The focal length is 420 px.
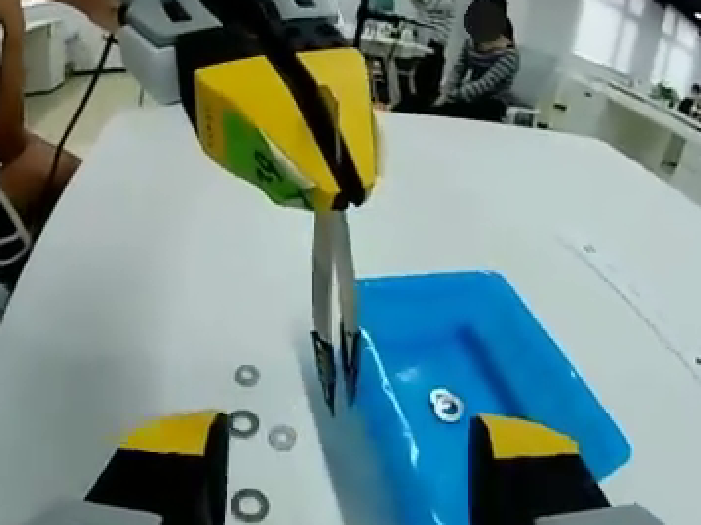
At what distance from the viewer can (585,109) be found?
2.671m

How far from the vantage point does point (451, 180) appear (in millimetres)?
553

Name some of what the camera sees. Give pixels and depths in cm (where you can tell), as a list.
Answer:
- tweezers [322,314]
- container [510,362]: 26.7 cm

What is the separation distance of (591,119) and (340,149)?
10.725 feet

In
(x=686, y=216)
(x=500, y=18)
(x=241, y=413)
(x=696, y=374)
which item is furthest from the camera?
(x=500, y=18)

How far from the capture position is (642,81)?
4.361 m

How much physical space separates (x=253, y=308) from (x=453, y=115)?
2.011m

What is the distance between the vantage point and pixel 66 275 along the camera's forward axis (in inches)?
11.13

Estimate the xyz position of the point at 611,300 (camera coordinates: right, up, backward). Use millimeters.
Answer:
(269, -44, -371)

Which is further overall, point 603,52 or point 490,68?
point 603,52

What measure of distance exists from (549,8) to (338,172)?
4.530 m

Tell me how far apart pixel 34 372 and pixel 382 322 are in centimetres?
23.8

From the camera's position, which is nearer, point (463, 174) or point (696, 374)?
point (696, 374)

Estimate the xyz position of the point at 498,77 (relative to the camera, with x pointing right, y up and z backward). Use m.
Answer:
(0.778, 0.954, -1.929)

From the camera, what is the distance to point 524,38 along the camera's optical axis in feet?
11.300

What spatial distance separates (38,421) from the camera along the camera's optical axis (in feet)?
0.597

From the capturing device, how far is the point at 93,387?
0.214 meters

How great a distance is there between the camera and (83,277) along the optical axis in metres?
0.287
